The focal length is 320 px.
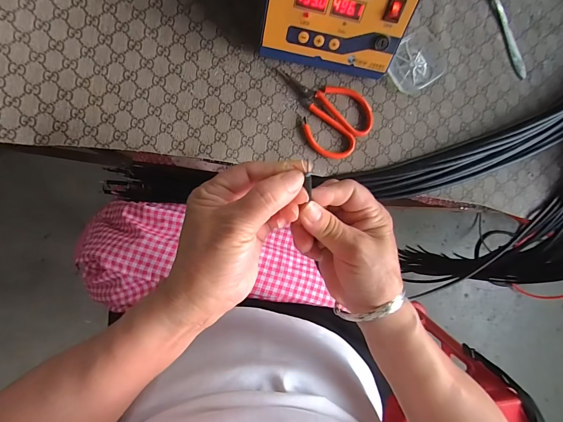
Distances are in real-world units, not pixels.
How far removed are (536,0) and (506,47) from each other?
0.066m

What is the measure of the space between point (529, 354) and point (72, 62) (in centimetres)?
119.6

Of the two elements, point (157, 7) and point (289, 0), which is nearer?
point (289, 0)

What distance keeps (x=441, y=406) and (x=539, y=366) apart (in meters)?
0.911

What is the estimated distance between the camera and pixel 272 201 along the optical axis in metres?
0.193

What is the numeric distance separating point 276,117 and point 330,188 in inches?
5.79

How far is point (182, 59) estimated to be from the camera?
329 mm

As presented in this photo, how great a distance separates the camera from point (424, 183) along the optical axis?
0.359 m

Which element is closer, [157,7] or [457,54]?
[157,7]

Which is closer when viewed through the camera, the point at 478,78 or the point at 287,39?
the point at 287,39

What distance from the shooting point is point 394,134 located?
14.37 inches

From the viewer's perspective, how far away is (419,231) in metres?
0.972

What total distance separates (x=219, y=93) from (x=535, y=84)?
1.200 feet

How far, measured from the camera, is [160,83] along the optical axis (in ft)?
1.071

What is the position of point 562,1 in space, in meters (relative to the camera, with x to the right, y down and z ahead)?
(0.330, -0.246, 0.377)

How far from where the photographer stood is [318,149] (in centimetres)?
35.2

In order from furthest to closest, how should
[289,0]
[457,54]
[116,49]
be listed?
[457,54]
[116,49]
[289,0]

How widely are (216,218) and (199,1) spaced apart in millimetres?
262

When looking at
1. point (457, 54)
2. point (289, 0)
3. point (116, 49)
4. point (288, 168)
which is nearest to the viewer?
point (288, 168)

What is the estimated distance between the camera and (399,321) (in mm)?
246

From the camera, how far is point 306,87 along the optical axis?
1.136ft

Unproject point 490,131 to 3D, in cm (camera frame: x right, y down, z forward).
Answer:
(24.4, -9.2, 37.4)

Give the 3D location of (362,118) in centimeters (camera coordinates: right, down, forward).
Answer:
(9.0, -10.3, 35.8)
